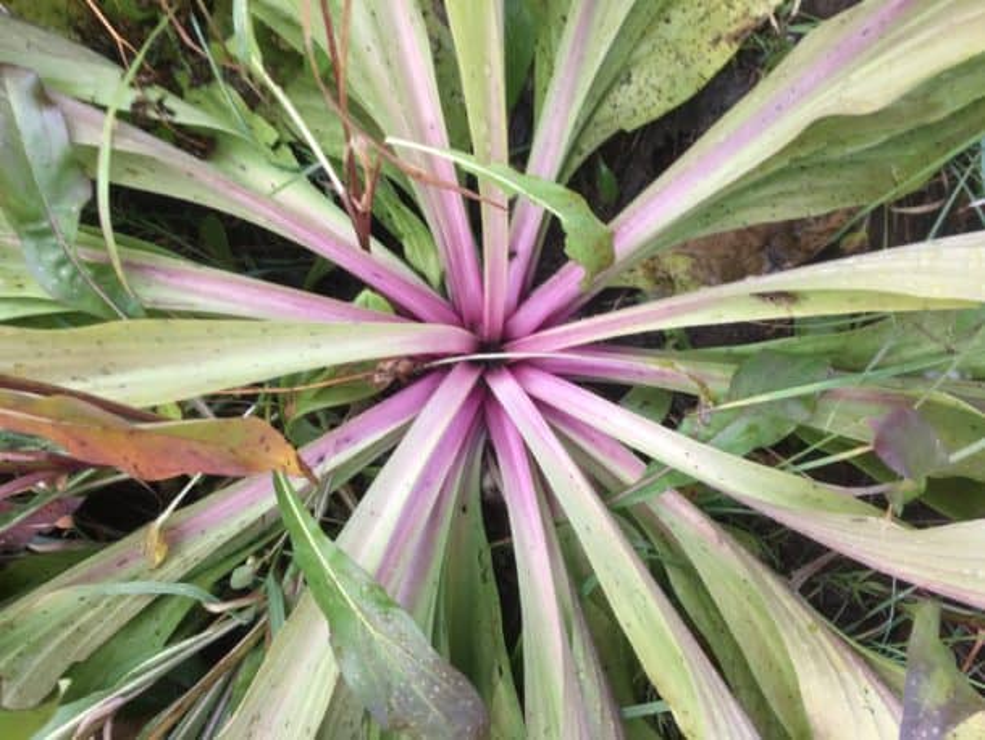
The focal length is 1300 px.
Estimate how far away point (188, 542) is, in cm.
39.5
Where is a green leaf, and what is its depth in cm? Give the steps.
Pixel: (548, 197)
Edge pixels: (391, 138), (614, 257)
Apparent span = √((614 − 391)² + (257 − 138)²) = 253 px
Real span ≈ 6.6 cm
Depth = focal length × real span ÷ apparent span = 1300 × 6.6 ÷ 253 = 33.9 cm
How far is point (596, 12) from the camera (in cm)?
40.6
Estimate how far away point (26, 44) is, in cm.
38.9
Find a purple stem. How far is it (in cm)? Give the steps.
Pixel: (265, 214)
Edge pixels: (52, 94), (456, 317)
Apparent span = √((456 − 52)² + (317 − 94)²) = 461 px
Real span ≈ 14.9 cm
Depth = focal length × real span ÷ apparent span = 1300 × 14.9 ÷ 461 = 42.0 cm
